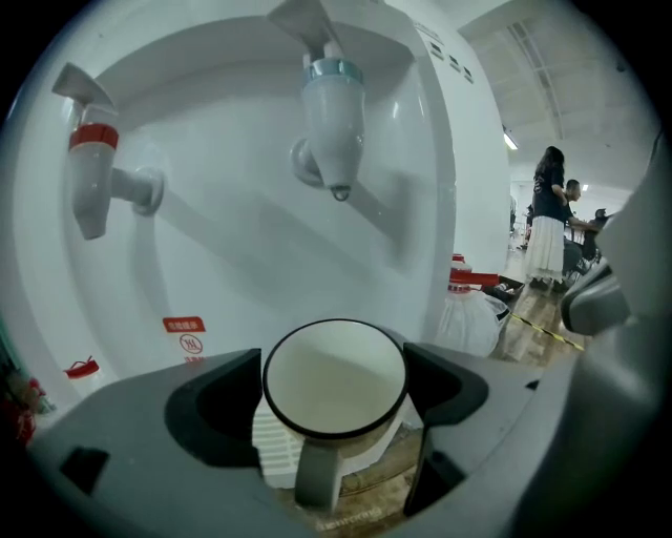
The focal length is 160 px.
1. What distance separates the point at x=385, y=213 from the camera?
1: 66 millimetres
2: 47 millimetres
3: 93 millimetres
3
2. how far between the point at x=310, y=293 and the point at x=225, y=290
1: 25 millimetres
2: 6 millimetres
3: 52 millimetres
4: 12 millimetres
3
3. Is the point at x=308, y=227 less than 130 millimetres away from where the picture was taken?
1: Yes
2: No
1
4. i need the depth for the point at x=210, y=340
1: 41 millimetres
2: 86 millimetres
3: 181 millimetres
2
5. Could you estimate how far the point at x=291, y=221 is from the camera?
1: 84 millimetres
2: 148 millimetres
1
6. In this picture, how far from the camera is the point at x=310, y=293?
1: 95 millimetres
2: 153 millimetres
1
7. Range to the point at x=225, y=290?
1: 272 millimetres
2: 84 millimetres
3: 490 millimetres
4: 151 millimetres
2
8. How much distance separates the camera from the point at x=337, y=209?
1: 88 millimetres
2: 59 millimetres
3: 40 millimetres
1
